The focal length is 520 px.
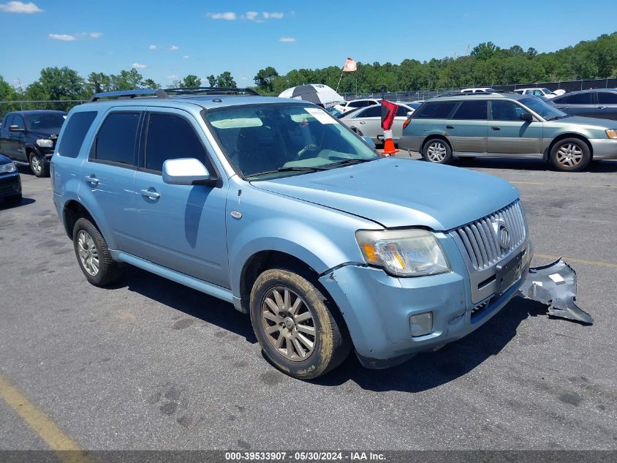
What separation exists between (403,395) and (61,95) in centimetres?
8428

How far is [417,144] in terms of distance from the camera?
42.9 ft

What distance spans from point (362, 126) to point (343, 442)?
15.3 metres

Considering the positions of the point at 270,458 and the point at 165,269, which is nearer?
the point at 270,458

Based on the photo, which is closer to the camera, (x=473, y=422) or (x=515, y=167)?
(x=473, y=422)

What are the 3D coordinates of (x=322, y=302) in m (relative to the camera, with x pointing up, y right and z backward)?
(-0.43, 0.09, -3.18)

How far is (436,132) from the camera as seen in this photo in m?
12.6

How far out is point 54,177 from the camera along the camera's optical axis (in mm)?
5693

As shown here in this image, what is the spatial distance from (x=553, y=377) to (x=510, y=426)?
64 cm

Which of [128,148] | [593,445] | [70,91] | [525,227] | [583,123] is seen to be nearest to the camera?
[593,445]

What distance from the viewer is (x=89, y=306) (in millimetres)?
5041

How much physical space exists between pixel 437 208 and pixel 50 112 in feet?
49.3

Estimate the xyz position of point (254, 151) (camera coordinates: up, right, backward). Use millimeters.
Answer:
(608, -416, -3981)

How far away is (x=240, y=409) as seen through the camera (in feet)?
10.5

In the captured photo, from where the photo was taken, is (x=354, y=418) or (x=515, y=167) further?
(x=515, y=167)

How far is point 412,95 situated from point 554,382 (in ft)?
155

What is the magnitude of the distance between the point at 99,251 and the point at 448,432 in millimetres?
3796

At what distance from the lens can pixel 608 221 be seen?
275 inches

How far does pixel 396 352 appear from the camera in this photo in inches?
120

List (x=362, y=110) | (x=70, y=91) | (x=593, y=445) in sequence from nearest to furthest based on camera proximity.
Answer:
1. (x=593, y=445)
2. (x=362, y=110)
3. (x=70, y=91)

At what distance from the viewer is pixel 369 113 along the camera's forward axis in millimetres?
17498

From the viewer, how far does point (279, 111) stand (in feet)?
14.7

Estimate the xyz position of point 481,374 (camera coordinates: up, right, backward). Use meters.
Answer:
(-0.94, 1.14, -3.45)
